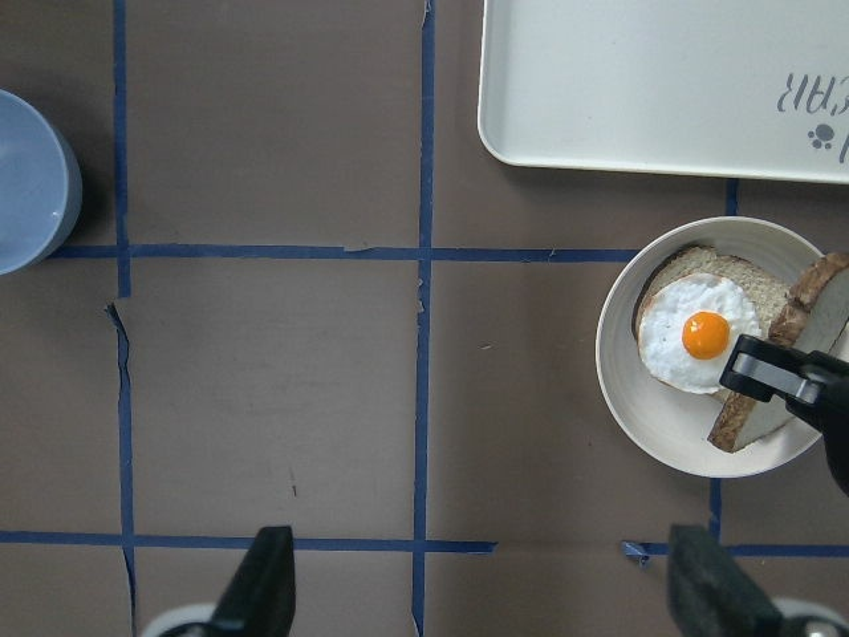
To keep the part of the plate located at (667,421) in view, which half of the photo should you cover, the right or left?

Left.

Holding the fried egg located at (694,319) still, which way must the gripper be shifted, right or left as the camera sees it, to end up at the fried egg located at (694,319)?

Right.

